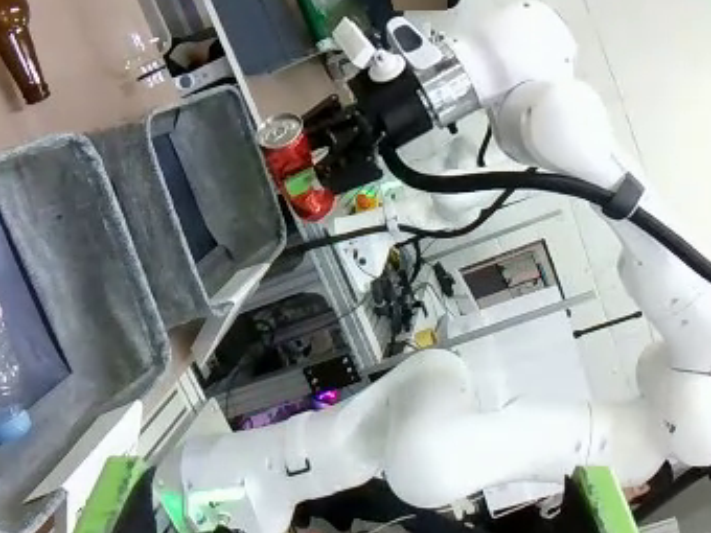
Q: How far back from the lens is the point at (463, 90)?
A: Maybe 777 millimeters.
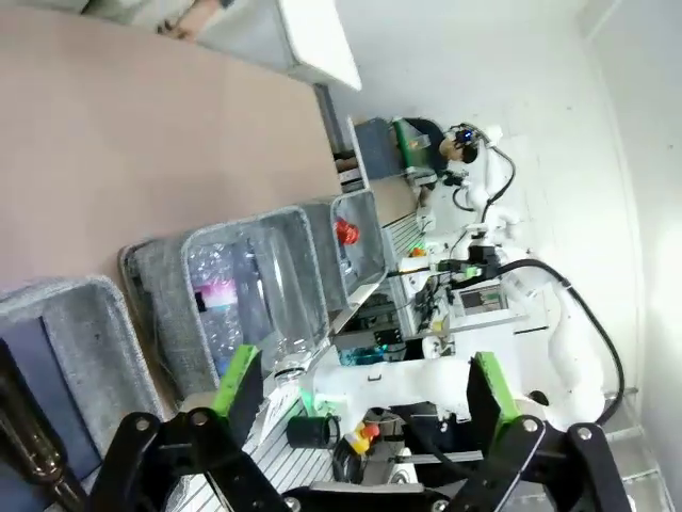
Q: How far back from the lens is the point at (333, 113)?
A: Maybe 3181 millimeters.
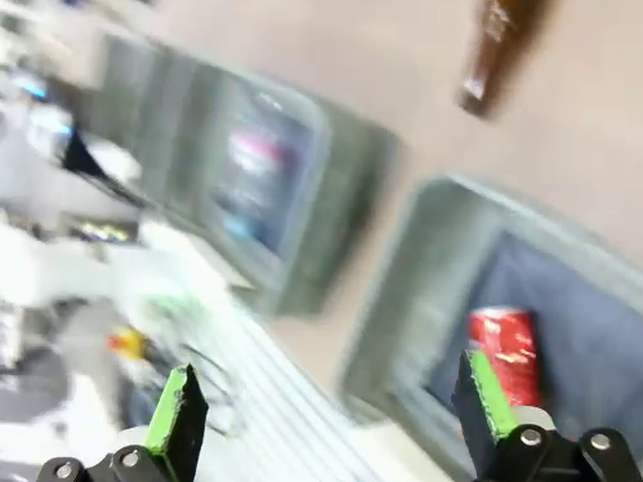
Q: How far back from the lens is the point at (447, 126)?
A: Maybe 429 millimeters.
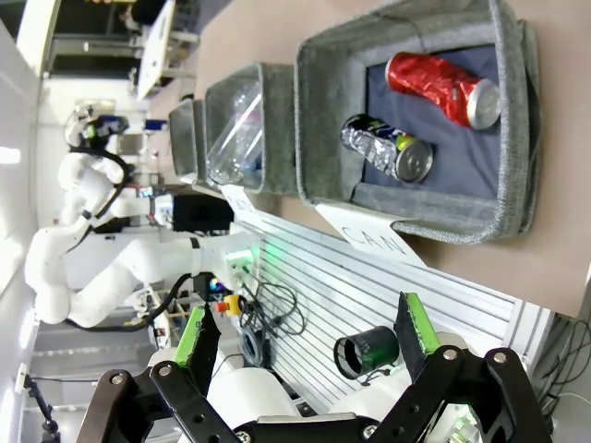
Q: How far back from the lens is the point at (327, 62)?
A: Maybe 428 millimeters.
